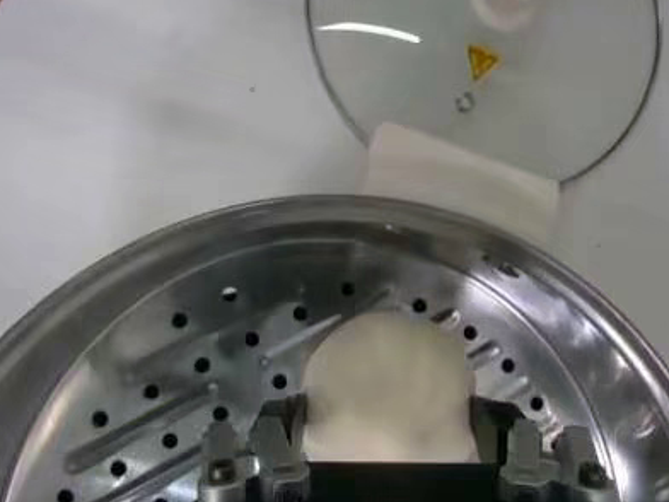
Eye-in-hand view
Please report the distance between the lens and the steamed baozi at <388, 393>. Looking through the camera, the steamed baozi at <388, 393> is about 218 millimetres away.
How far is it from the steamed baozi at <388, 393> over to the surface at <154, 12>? The steamed baozi at <388, 393> and the surface at <154, 12> sit about 347 millimetres from each other.
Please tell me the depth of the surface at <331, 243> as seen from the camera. Seen from the camera, the surface at <331, 243> lies at a depth of 257 millimetres.
